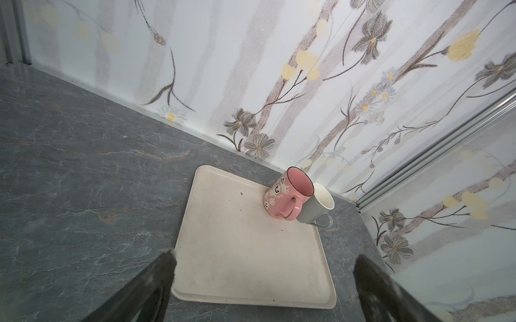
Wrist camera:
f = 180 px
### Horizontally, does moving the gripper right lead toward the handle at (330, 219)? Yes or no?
Yes.

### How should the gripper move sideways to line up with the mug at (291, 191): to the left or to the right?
right

